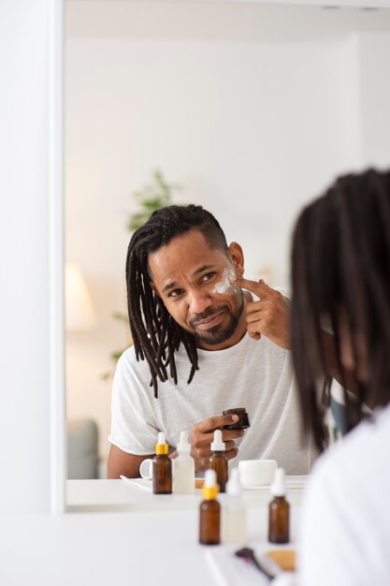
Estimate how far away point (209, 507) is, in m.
1.172
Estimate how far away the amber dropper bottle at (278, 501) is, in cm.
119.0
